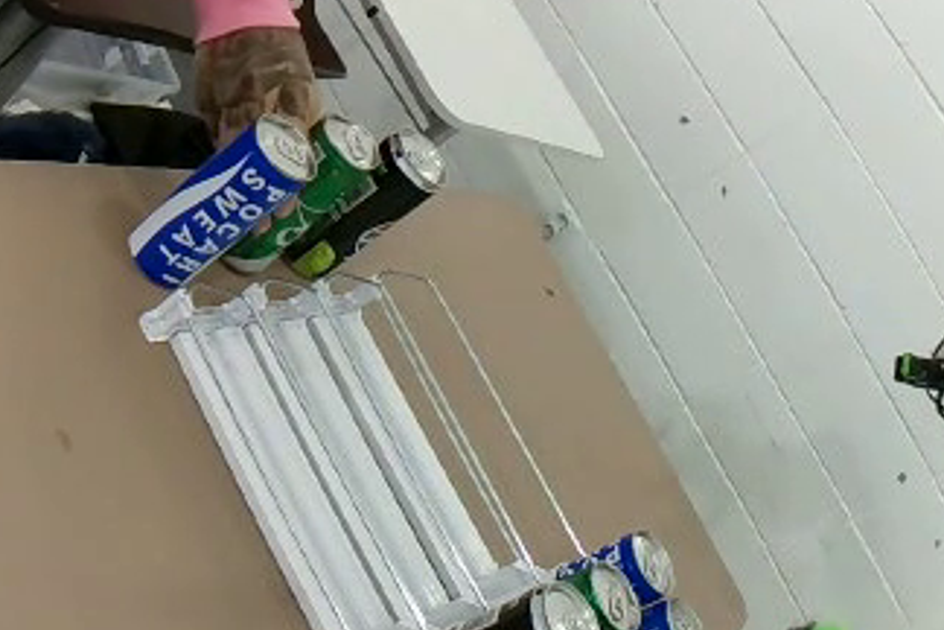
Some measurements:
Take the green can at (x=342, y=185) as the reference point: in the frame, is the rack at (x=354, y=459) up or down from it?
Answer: down
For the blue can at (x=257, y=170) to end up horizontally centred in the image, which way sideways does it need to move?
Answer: right
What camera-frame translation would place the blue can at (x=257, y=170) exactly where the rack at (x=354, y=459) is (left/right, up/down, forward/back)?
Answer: 40 mm right, 187 mm down, 116 mm forward
